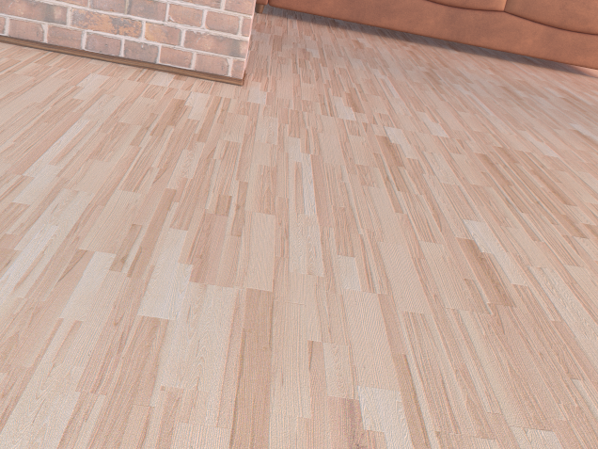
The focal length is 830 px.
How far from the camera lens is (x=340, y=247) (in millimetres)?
1366

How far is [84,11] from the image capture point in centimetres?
237

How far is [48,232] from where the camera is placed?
121 centimetres

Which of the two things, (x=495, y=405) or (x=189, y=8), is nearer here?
(x=495, y=405)

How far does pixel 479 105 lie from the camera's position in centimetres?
290

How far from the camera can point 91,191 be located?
1400mm

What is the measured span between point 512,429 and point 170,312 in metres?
0.43

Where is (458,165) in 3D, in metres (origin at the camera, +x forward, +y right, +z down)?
(2.03, 0.39, -0.15)

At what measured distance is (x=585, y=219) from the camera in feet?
5.85

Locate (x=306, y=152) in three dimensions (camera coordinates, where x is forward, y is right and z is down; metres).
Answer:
(1.88, 0.02, -0.16)

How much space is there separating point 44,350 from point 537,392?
583 mm

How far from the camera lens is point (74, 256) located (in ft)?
3.78

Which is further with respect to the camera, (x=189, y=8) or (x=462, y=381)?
(x=189, y=8)

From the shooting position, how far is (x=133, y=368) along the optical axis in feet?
2.99

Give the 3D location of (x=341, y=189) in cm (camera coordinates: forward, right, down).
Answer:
(167, 9, -7)

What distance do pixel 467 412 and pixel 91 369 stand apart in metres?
0.42

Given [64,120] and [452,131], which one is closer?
[64,120]

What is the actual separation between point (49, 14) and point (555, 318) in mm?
1731

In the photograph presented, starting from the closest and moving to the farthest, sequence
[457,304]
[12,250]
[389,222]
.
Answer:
[12,250]
[457,304]
[389,222]

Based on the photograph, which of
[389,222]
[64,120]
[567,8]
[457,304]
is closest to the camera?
[457,304]

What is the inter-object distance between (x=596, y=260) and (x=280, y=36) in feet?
7.69

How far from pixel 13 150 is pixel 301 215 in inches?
21.0

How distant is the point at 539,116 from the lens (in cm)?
293
